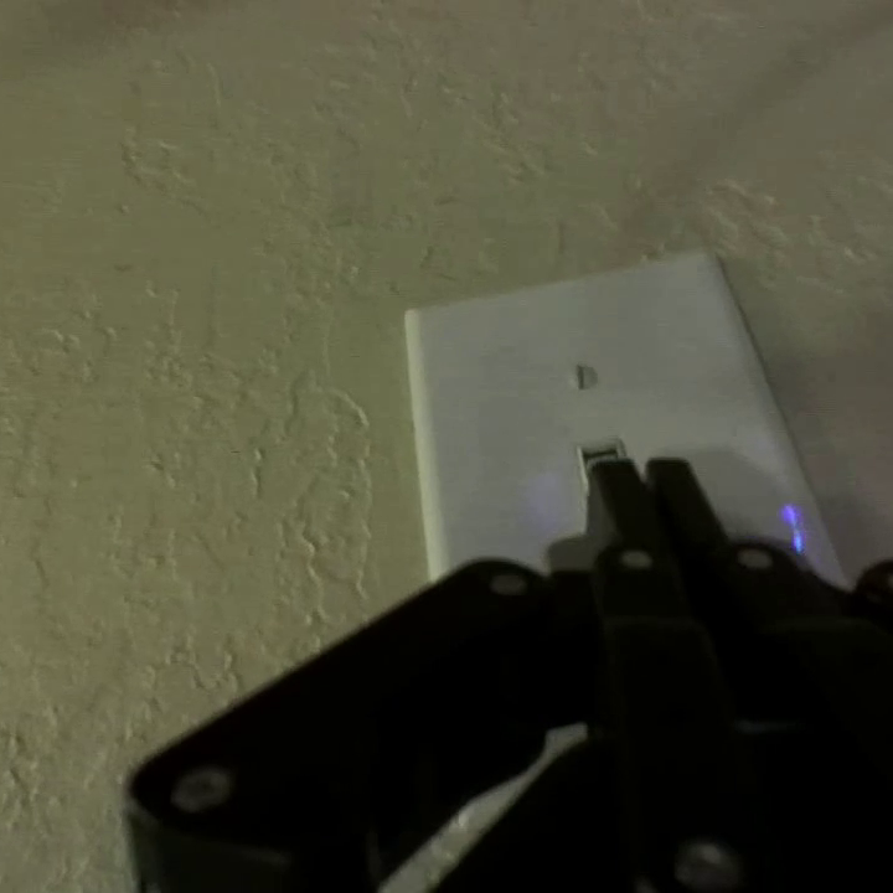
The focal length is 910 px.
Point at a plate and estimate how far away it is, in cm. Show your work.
Location: (504, 398)
Edge pixels: (416, 453), (782, 414)
Apparent size = √((782 − 416)² + (453 − 414)²) = 368 px
Real size ≈ 8.2 cm
Distance = focal length × real size ÷ apparent size = 910 × 8.2 ÷ 368 = 20.3 cm
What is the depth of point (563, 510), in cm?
19.2
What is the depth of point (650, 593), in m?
0.119
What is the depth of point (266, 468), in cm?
21.6
